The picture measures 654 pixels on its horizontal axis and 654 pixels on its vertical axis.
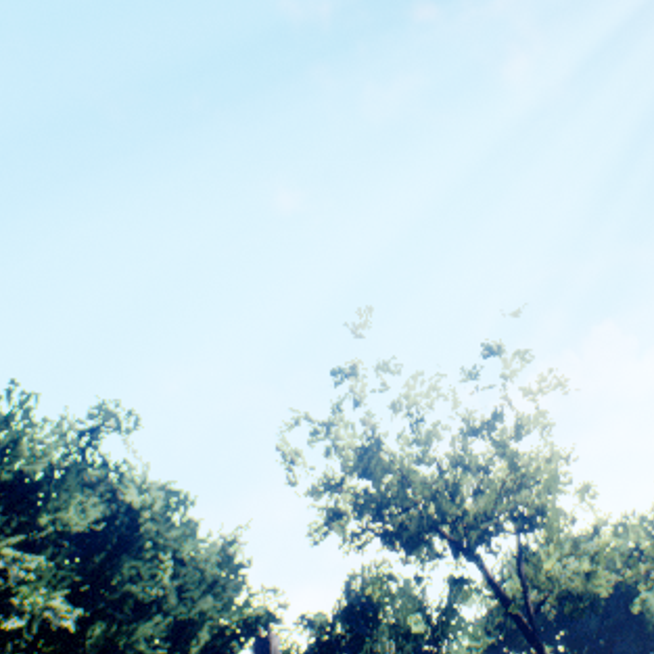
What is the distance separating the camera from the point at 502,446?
3163cm

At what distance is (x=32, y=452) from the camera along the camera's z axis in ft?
173

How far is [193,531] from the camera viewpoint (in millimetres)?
57795

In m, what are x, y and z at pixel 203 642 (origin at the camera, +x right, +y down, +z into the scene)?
(-9.31, 26.71, 64.51)

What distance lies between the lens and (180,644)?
62.0m

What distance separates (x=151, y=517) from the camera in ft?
194

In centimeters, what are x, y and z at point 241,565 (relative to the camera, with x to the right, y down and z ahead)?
(-641, 2075, 6519)

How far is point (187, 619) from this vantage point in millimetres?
62196

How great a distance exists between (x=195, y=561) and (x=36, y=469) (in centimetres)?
1779

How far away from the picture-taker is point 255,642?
32795 millimetres

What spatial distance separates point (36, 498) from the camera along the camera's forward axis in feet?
173

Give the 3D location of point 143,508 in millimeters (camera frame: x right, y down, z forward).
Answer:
(-14059, 14609, 62112)

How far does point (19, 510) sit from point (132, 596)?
9.96 metres

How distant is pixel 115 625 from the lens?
56.4 meters
